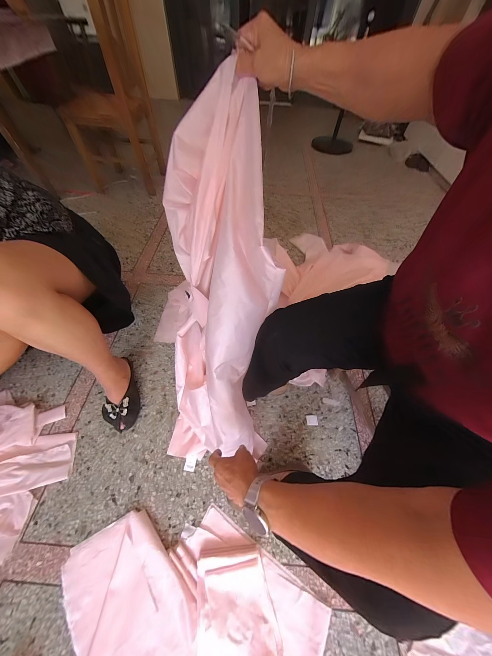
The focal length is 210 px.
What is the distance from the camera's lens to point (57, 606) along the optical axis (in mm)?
482

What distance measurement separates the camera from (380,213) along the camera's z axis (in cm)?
142.4

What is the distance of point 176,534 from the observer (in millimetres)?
557

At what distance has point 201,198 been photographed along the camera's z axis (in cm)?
44.0

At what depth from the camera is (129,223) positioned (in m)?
1.30

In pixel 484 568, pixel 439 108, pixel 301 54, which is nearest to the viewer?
pixel 484 568

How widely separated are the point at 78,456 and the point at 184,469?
0.32m

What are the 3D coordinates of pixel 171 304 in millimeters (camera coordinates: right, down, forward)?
(-340, -106, 956)

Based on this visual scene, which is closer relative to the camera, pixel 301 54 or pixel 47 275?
pixel 301 54

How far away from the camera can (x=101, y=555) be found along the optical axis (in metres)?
0.53

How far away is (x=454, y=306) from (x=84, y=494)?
91.5 centimetres

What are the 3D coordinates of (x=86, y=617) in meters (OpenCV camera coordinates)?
(-0.359, 0.651, 0.473)

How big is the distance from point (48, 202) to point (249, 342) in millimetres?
643

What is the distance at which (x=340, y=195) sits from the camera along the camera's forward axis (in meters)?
1.61

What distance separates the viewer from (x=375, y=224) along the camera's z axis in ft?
4.42

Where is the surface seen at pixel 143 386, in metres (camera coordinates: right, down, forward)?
(-0.369, 0.209, 0.760)

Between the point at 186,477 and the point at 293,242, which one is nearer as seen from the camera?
the point at 186,477

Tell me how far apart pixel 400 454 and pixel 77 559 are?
2.578ft

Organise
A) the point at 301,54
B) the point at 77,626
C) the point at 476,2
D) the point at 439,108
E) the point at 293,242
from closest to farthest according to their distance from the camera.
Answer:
the point at 439,108
the point at 301,54
the point at 77,626
the point at 293,242
the point at 476,2

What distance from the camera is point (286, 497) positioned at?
255 mm

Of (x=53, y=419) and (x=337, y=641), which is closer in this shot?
(x=337, y=641)

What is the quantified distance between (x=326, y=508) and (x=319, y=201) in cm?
178.1

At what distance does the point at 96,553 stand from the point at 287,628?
486 mm
